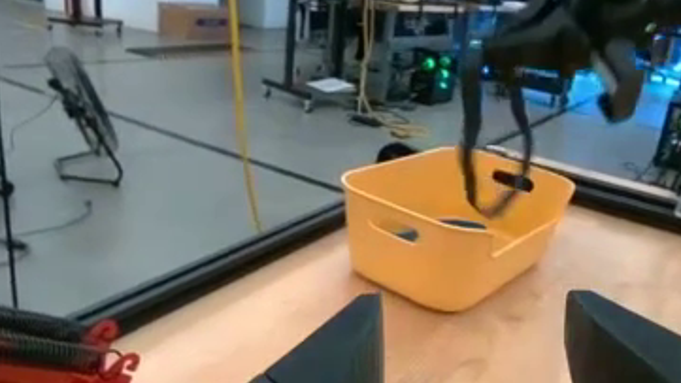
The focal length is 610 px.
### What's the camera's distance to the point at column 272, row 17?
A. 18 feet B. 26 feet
A. 18 feet

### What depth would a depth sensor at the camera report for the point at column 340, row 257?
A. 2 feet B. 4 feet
A. 2 feet

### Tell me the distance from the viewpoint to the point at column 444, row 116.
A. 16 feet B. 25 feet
A. 16 feet

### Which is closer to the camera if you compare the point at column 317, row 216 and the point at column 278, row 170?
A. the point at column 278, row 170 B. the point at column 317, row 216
B. the point at column 317, row 216

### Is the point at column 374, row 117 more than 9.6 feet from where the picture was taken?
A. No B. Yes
B. Yes

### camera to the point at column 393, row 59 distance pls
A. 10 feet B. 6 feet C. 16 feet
C. 16 feet

